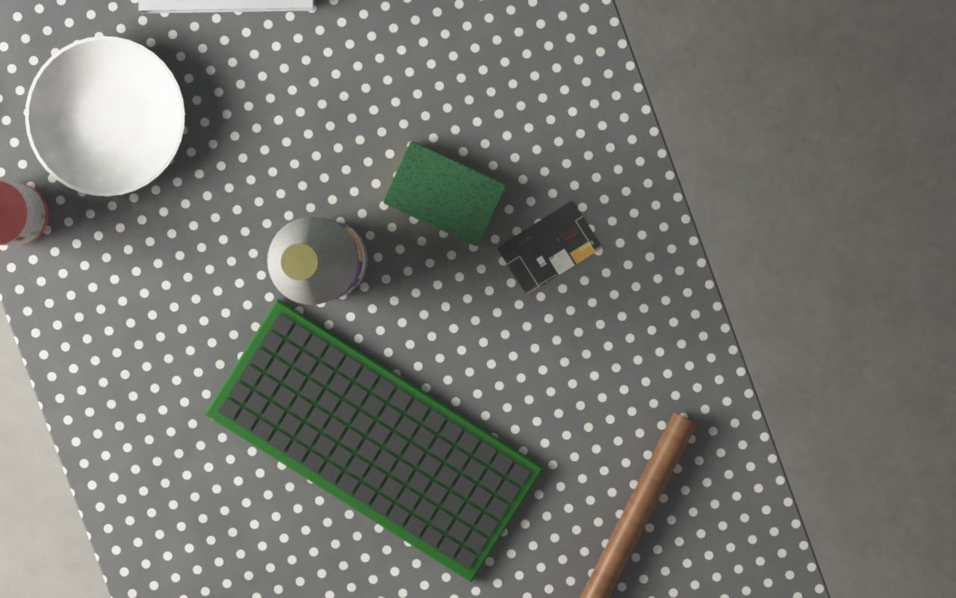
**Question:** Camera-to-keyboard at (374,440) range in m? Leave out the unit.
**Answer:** 1.88

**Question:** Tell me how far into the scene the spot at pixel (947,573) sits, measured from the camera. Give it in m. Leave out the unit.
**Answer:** 2.57

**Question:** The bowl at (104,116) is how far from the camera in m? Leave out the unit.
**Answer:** 1.89

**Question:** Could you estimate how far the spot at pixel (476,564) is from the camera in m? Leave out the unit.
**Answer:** 1.89

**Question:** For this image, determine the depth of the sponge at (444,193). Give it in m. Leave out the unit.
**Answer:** 1.87

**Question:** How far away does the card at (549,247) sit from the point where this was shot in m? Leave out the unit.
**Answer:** 1.89

